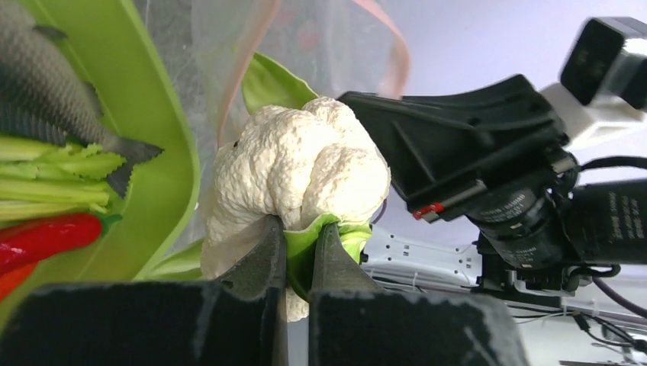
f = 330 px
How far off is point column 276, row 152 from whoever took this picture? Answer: Roughly 14 cm from the viewpoint.
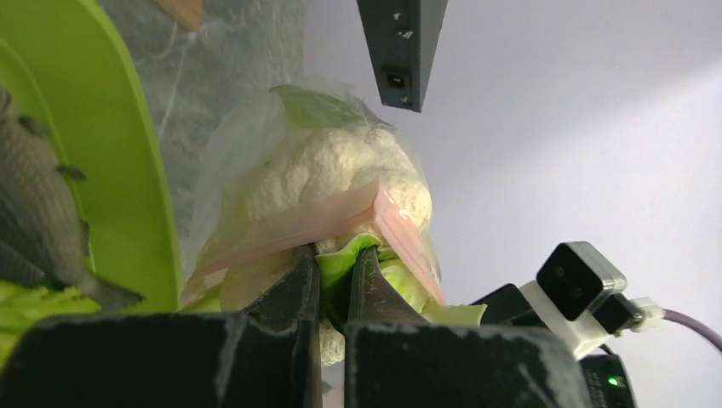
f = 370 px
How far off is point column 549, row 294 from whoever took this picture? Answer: Roughly 26 cm from the viewpoint.
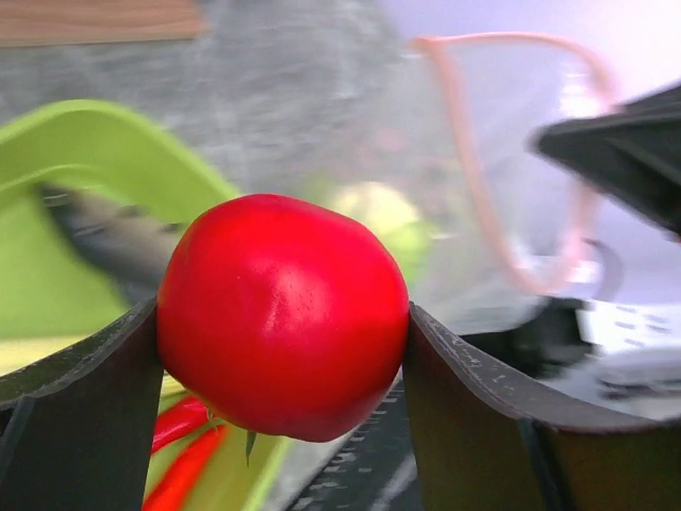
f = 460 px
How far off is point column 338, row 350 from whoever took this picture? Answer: Roughly 11 cm from the viewpoint.
